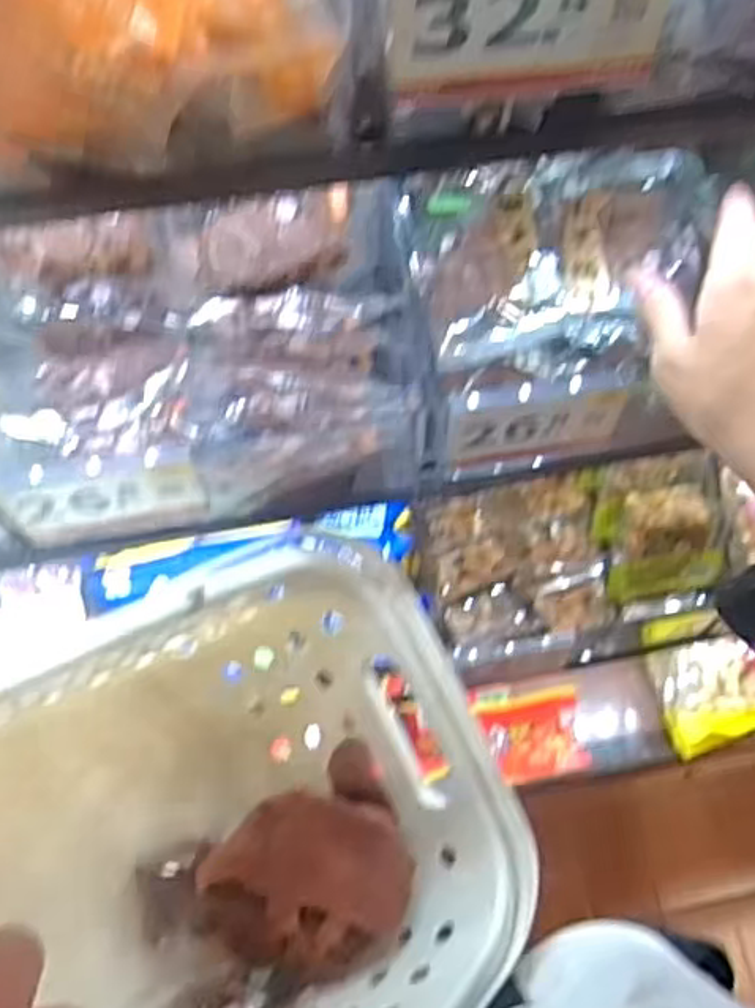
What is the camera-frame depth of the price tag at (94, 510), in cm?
49.3
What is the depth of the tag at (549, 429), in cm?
52.7
